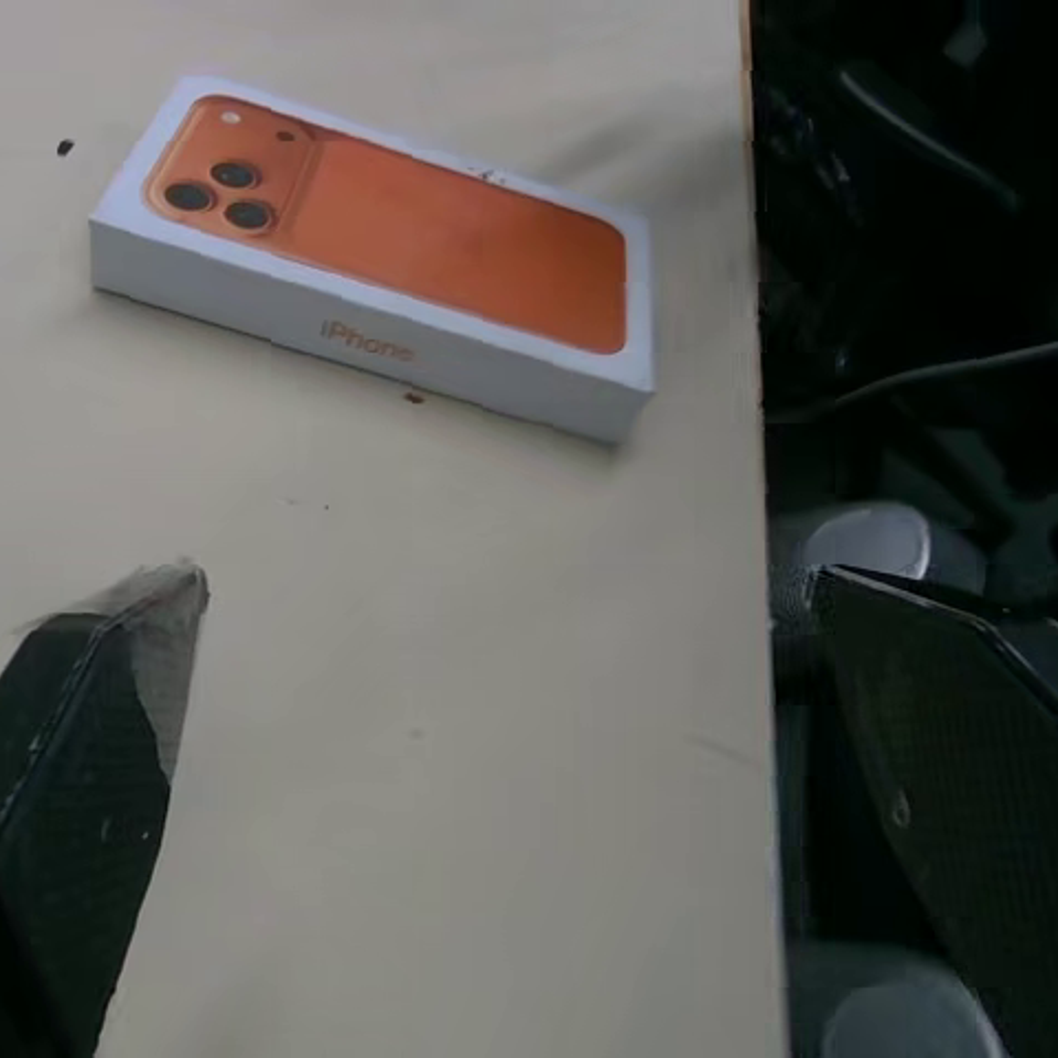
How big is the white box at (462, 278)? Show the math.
Actual size ≈ 18.0 cm
Edges: (119, 170), (651, 338)
Apparent size = √((651 − 119)² + (338 − 170)²) = 558 px
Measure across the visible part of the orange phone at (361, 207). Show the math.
Actual size ≈ 16.0 cm
Edges: (168, 147), (625, 289)
Apparent size = √((625 − 168)² + (289 − 147)²) = 479 px
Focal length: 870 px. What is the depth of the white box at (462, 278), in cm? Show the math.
Depth = focal length × actual size / apparent size = 870 × 18.0 / 558 = 28.1 cm
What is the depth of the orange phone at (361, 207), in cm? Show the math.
Depth = focal length × actual size / apparent size = 870 × 16.0 / 479 = 29.1 cm
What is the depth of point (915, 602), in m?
0.083
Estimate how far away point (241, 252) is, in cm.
25.9
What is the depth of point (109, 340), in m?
0.260
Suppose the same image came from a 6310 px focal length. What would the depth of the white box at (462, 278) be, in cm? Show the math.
Depth = focal length × actual size / apparent size = 6310 × 18.0 / 558 = 203.5 cm
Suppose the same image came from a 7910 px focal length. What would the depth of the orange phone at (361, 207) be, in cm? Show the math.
Depth = focal length × actual size / apparent size = 7910 × 16.0 / 479 = 264.2 cm
